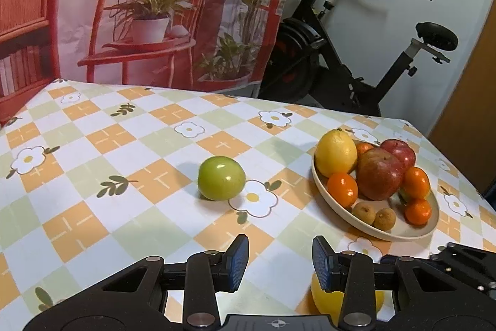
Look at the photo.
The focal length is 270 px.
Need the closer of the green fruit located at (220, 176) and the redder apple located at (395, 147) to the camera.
The green fruit
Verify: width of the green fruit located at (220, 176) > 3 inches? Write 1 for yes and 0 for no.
0
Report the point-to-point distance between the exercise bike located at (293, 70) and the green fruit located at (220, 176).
48.4 inches
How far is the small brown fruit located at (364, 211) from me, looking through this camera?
11.0 inches
